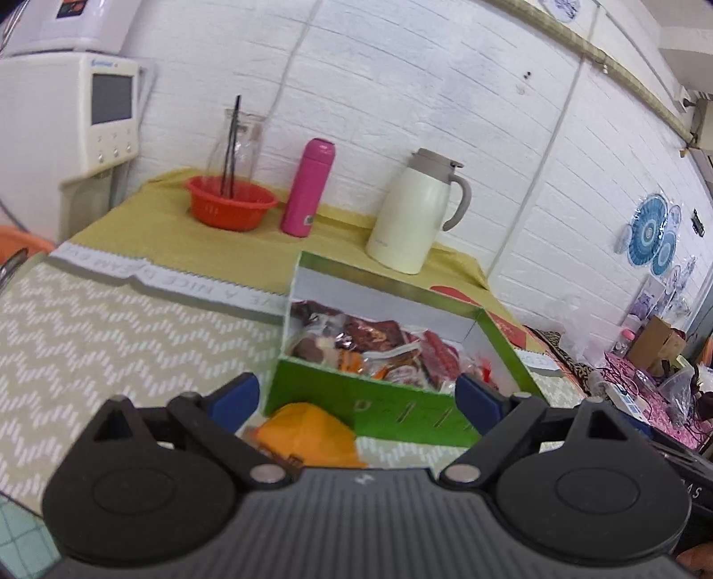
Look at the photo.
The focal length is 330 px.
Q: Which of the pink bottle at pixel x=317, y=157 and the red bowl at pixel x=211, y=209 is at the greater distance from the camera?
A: the pink bottle
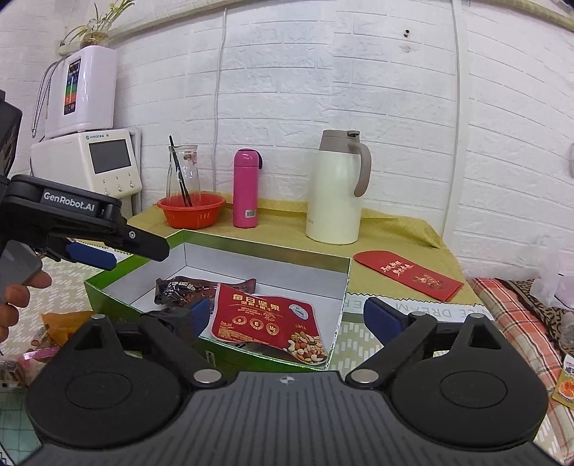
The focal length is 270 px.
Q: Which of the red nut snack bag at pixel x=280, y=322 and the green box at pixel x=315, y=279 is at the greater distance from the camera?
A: the green box
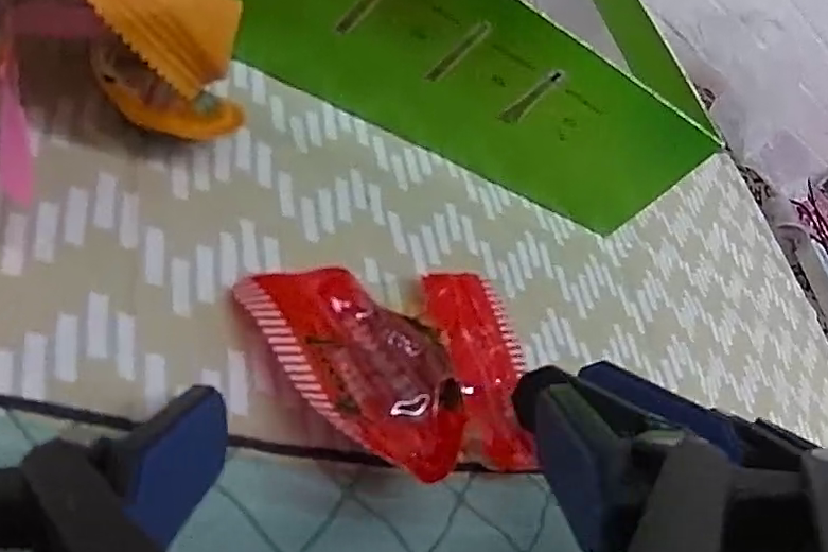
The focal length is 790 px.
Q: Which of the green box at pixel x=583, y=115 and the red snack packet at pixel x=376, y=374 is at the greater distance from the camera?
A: the green box
